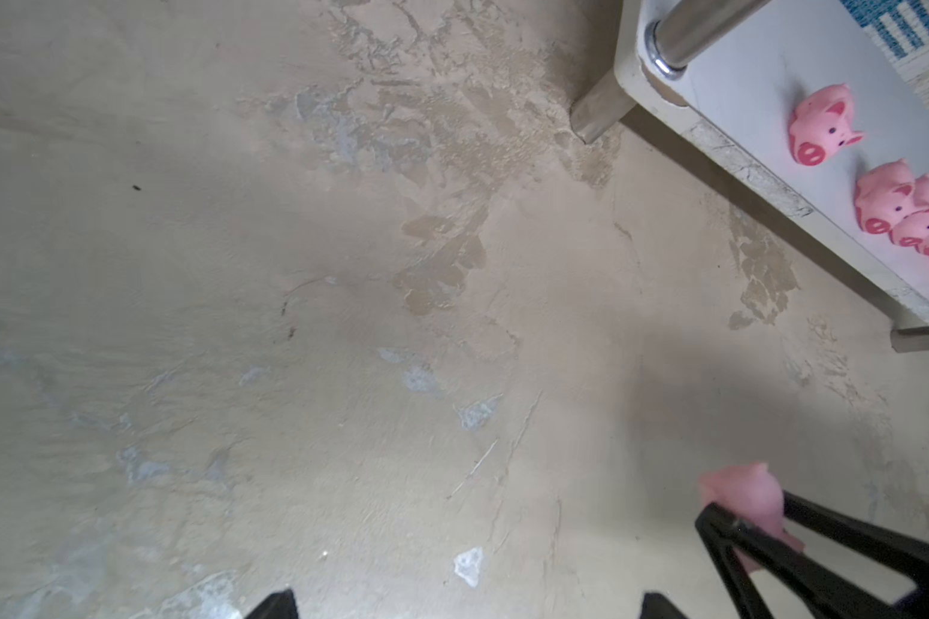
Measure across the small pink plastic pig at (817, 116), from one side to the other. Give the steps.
Real size ~ 3.7 cm
Opposite edges: (807, 98), (837, 151)
Apparent size = sqrt((837 - 807)**2 + (151 - 98)**2) = 61 px
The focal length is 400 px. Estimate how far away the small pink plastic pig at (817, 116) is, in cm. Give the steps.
Depth = focal length * real size / apparent size = 400 * 3.7 / 61 = 24.3 cm
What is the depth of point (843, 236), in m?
0.286
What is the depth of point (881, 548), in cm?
15.3
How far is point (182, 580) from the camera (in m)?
0.153
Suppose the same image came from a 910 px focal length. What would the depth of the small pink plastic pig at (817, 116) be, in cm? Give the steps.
Depth = focal length * real size / apparent size = 910 * 3.7 / 61 = 55.2 cm
